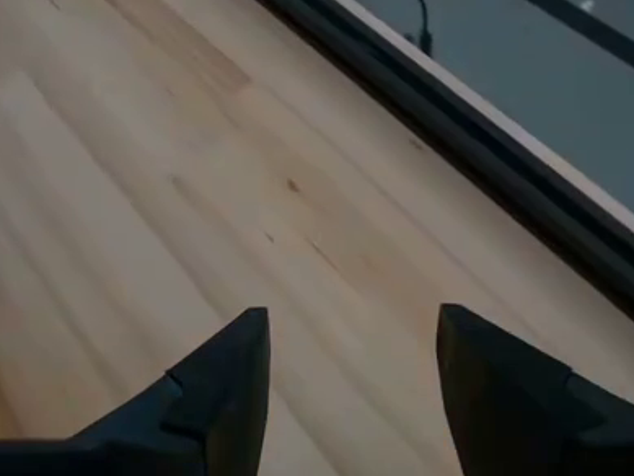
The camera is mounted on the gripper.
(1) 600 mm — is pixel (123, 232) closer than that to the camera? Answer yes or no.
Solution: Yes.
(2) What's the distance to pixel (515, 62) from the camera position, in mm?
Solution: About 1332 mm.
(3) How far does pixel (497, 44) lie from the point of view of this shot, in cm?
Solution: About 136.1 cm.
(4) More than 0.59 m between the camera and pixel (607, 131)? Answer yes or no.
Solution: Yes.
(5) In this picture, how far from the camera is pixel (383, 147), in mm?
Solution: About 264 mm.
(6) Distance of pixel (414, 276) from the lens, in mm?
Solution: About 235 mm.
